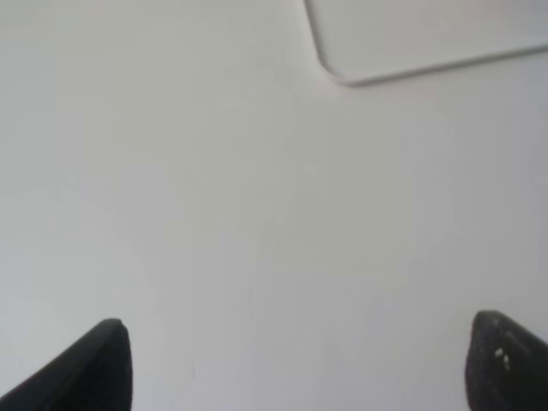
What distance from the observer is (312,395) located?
0.408 meters

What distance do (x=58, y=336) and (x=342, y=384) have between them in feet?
0.765

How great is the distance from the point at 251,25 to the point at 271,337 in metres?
0.311

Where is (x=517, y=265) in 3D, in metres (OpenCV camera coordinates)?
(0.203, 0.052, 0.439)

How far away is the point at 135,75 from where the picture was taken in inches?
20.33

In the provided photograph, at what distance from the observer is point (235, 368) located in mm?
416

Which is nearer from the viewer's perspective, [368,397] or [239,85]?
[368,397]

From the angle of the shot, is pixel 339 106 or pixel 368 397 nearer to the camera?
pixel 368 397

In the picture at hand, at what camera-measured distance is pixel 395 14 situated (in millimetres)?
529

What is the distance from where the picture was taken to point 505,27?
0.520 m

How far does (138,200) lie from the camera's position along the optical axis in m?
0.470

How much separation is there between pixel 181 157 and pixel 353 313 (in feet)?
0.685

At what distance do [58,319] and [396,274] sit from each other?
284 millimetres

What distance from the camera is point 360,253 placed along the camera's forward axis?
1.466 feet

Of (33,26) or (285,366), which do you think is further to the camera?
(33,26)

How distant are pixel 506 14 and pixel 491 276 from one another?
0.270 metres

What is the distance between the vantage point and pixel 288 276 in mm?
442

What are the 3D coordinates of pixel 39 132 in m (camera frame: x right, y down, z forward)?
(-0.221, -0.068, 0.497)

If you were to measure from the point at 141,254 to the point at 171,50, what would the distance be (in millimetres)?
211

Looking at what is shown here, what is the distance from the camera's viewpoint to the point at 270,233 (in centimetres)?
45.6

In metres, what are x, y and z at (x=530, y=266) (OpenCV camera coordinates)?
(0.214, 0.053, 0.439)
